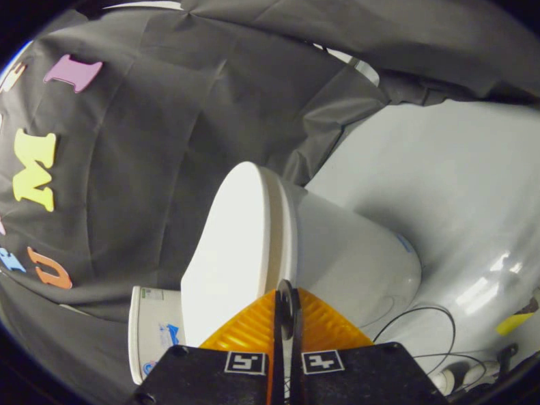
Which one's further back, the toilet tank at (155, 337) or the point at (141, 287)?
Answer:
The point at (141, 287)
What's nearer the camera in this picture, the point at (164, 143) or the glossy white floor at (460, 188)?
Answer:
The glossy white floor at (460, 188)
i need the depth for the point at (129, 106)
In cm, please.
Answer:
66.6 cm
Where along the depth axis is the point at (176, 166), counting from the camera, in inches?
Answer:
35.1 in
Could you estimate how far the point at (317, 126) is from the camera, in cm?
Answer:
93.3 cm
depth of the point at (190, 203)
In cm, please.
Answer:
100.1 cm
